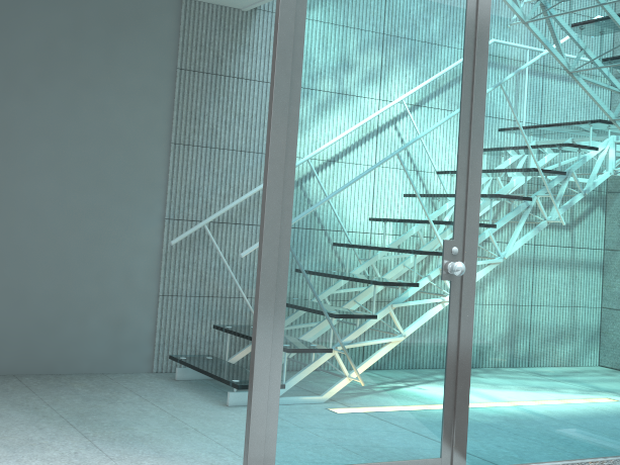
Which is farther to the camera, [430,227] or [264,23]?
[264,23]

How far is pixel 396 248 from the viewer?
3083 mm

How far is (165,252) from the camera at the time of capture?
4749mm

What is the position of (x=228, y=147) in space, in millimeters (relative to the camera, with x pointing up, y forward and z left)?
(471, 4906, 451)

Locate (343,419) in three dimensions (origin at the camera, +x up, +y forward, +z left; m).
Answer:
(-0.61, 3.00, -0.11)

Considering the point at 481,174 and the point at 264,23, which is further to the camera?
the point at 264,23

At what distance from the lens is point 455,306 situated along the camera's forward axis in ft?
10.5

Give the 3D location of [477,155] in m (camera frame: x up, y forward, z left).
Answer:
(0.28, 3.23, -0.60)

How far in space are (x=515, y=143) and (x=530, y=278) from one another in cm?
51

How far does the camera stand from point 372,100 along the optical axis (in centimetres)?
301

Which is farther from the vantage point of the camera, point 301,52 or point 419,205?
point 419,205

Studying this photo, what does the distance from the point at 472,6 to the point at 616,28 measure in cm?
74

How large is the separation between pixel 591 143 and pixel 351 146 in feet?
3.64

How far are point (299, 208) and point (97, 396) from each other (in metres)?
1.67

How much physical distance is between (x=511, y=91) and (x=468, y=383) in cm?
107

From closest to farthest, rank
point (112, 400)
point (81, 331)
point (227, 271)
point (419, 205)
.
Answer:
point (419, 205), point (112, 400), point (81, 331), point (227, 271)

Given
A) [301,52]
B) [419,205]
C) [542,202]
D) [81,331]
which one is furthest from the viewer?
[81,331]

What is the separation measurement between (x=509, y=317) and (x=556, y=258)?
0.32 m

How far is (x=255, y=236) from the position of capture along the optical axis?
5014 mm

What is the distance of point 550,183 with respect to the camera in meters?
3.42

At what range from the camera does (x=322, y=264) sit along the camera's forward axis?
294 cm

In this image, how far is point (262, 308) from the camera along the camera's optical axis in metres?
2.82

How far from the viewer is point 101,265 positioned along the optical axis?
15.1ft
